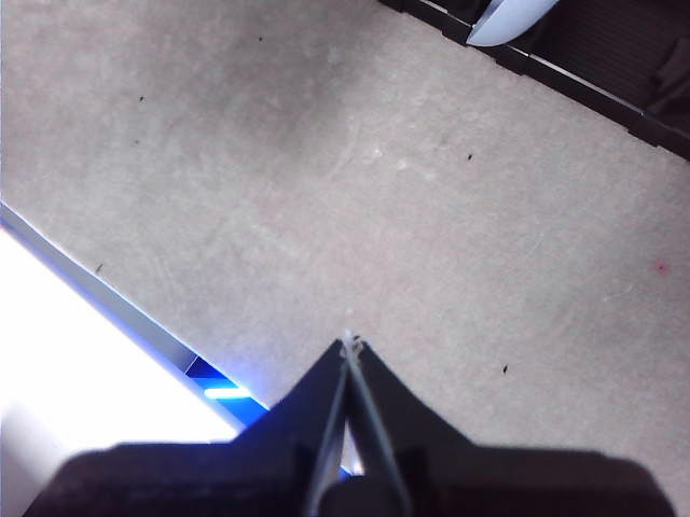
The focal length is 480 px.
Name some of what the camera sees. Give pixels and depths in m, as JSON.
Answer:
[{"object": "rack", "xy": [604, 75], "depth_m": 0.379}, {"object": "blue plate", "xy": [507, 19], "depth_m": 0.318}]

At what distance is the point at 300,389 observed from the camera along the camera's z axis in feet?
0.325

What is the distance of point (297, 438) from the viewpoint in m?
0.080

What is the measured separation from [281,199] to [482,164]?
0.168 meters

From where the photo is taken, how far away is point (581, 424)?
349mm

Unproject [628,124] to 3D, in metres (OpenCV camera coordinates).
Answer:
(0.209, -0.101, 0.371)

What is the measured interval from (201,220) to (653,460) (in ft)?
1.287

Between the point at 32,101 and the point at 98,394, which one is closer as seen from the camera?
the point at 98,394

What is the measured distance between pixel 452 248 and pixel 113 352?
298 mm

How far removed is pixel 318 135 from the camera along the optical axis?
0.416 m

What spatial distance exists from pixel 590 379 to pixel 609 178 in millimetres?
152

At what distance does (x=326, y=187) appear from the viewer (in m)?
0.408

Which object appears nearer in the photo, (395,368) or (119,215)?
(395,368)

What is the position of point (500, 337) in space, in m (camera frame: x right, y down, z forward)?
(0.111, 0.061, 0.367)

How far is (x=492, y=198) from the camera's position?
0.384 meters

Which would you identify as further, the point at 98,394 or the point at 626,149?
the point at 98,394

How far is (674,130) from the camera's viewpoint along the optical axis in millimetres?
351

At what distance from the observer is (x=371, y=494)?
7.1cm
